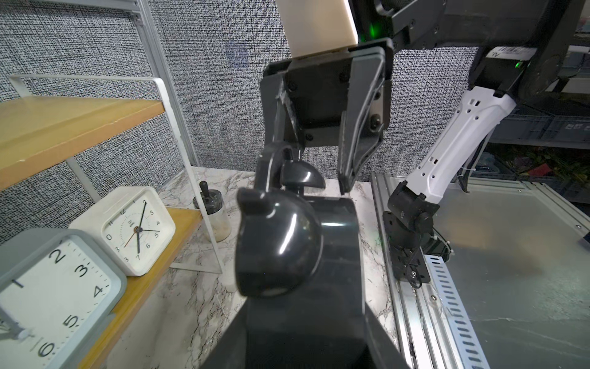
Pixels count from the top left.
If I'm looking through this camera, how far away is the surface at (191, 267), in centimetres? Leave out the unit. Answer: 44.2
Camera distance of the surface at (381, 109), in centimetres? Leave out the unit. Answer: 15.8
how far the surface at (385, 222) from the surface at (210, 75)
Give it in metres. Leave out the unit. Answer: 0.688
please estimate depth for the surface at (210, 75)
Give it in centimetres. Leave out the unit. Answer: 68.0
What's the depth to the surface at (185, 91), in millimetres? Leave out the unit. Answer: 723
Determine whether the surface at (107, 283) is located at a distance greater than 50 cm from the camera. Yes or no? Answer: No
